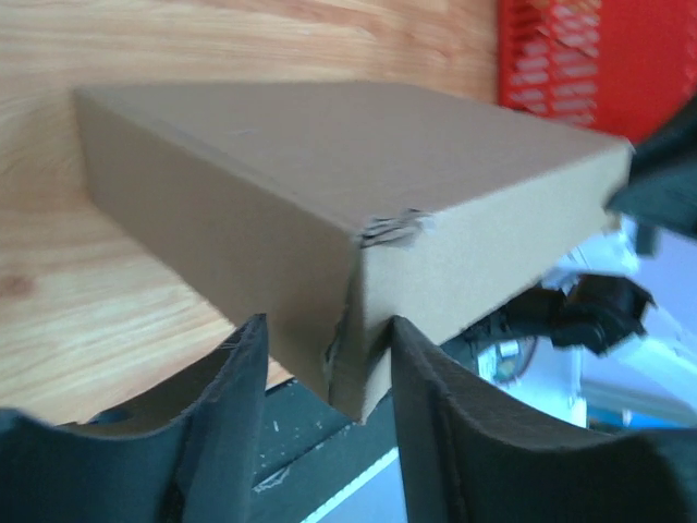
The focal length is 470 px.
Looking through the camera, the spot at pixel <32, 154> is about 22.1 cm away.
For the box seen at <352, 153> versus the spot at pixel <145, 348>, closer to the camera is the box seen at <352, 153>.
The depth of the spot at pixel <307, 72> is 34.4 cm.
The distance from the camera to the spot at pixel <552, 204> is 22.2 cm.
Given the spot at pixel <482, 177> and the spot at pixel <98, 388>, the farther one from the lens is the spot at pixel <98, 388>.
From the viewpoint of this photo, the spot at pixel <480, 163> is 20.2 cm away.
